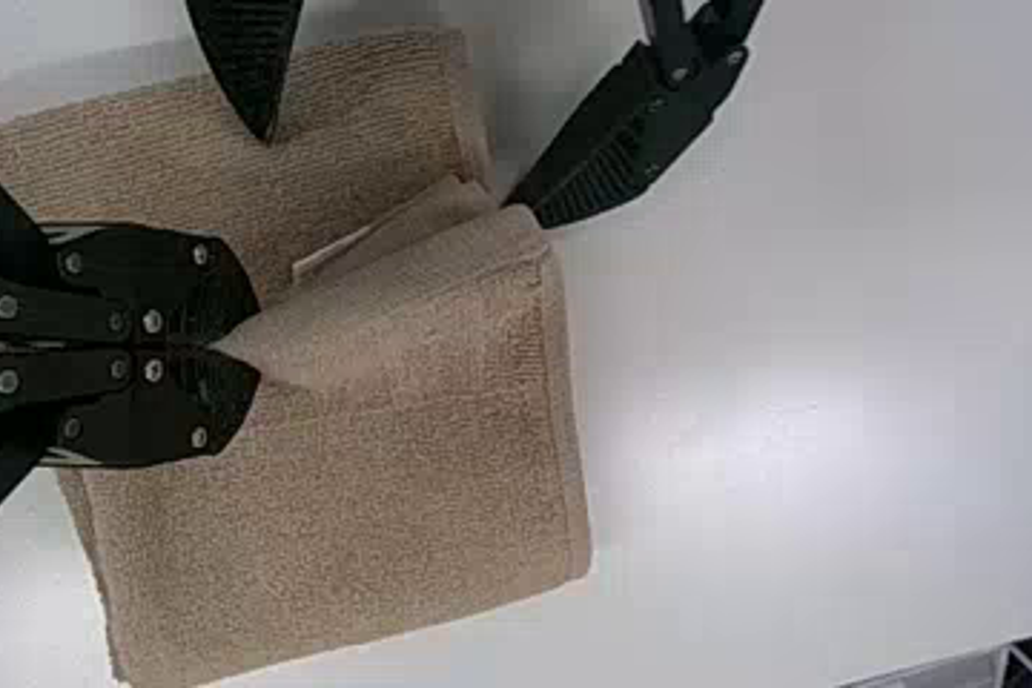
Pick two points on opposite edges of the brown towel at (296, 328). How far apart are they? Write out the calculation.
Actual size ≈ 20.1 cm
Edge pixels: (242, 127), (380, 636)
Size in the image = √((380 − 242)² + (636 − 127)²) = 527 px
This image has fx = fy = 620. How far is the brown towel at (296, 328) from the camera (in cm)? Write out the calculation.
Distance = focal length × actual size / size in the image = 620 × 20.1 / 527 = 23.6 cm
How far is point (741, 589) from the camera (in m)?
0.338
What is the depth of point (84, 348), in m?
0.138
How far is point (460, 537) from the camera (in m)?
0.246
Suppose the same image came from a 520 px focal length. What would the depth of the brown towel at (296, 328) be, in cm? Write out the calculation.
Distance = focal length × actual size / size in the image = 520 × 20.1 / 527 = 19.8 cm
